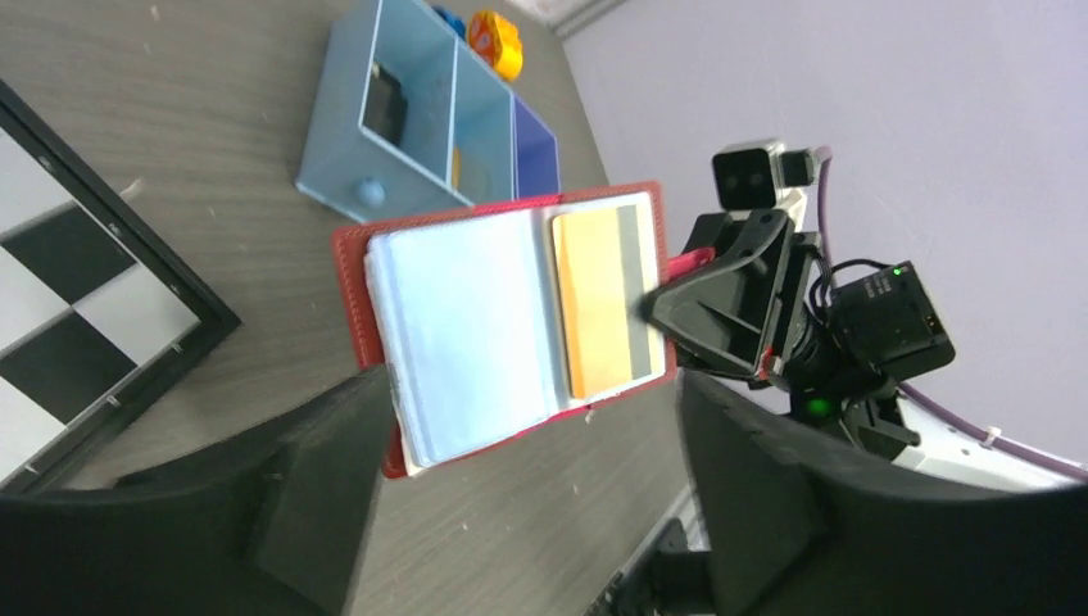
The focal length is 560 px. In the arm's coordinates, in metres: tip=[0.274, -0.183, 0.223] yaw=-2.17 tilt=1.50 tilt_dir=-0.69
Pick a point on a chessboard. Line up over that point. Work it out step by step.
Chessboard: at (114, 320)
Going straight down, the gripper lands at: (172, 502)
Gap right in the picture ~ -0.056 m
Gap up in the picture ~ 0.062 m
Picture right, in the arm's axes = (cos(yaw), sin(yaw)) = (cos(-2.17), sin(-2.17)) = (-0.564, -0.826)
Picture up, in the arm's axes = (-sin(yaw), cos(yaw)) = (0.826, -0.564)
Move = gap right * picture right + gap up * picture up = -0.056 * (-0.564, -0.826) + 0.062 * (0.826, -0.564) = (0.083, 0.011) m
Goal = tip + move = (0.274, -0.183) + (0.083, 0.011) = (0.357, -0.172) m
Distance to move = sqrt(0.083**2 + 0.011**2) = 0.084 m
Lined up already (within 0.02 m)? 0.084 >= 0.02, so no
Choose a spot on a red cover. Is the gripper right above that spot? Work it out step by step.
Red cover: at (353, 236)
Going straight down, the gripper lands at: (172, 502)
Gap right in the picture ~ -0.026 m (measured parallel to the ground, though from here the point appears right of the landing spot)
Gap up in the picture ~ 0.063 m
Picture right, in the arm's axes = (cos(yaw), sin(yaw)) = (cos(-2.17), sin(-2.17)) = (-0.564, -0.826)
Picture up, in the arm's axes = (-sin(yaw), cos(yaw)) = (0.826, -0.564)
Move = gap right * picture right + gap up * picture up = -0.026 * (-0.564, -0.826) + 0.063 * (0.826, -0.564) = (0.067, -0.014) m
Goal = tip + move = (0.274, -0.183) + (0.067, -0.014) = (0.341, -0.197) m
Distance to move = sqrt(0.067**2 + (-0.014)**2) = 0.068 m
Lined up (within 0.02 m)? 0.068 >= 0.02, so no
